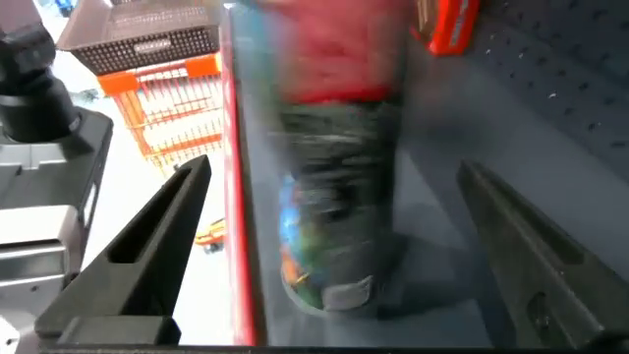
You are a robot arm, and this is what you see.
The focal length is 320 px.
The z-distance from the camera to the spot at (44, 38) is 386mm.
